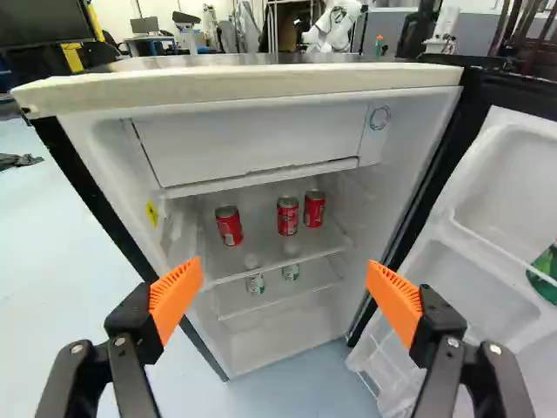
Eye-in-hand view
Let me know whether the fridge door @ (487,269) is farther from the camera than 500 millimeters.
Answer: No.
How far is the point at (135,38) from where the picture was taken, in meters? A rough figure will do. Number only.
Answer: 4.52
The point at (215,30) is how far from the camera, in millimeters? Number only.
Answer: 5559
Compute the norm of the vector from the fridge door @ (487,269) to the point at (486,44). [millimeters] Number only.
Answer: 3491
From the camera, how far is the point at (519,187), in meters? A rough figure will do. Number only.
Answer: 0.23
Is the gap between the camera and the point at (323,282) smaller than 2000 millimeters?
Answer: Yes.
